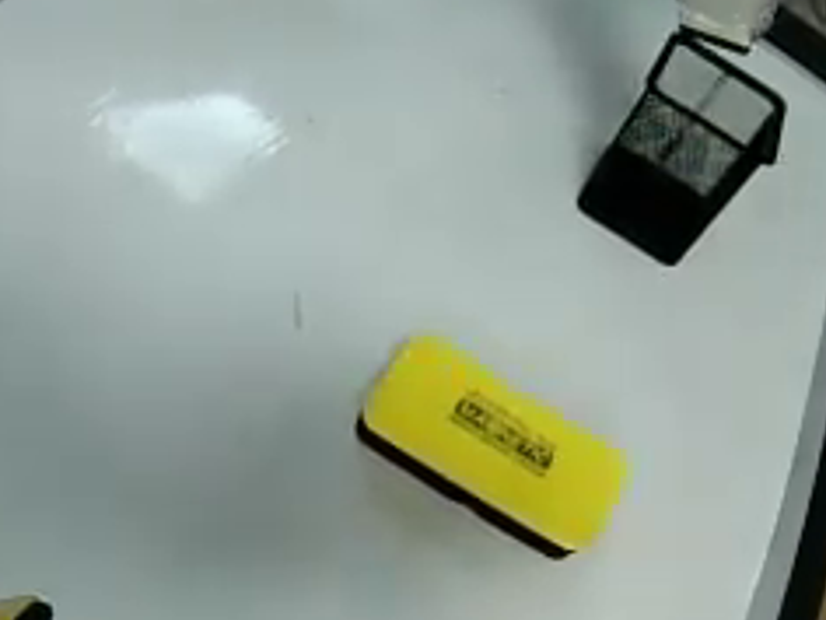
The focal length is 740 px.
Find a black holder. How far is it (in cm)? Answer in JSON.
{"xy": [649, 173], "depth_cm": 39.6}
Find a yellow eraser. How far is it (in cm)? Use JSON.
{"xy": [439, 411], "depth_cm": 29.6}
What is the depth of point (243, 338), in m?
0.32
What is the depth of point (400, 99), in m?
0.43
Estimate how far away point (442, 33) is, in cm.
48.9
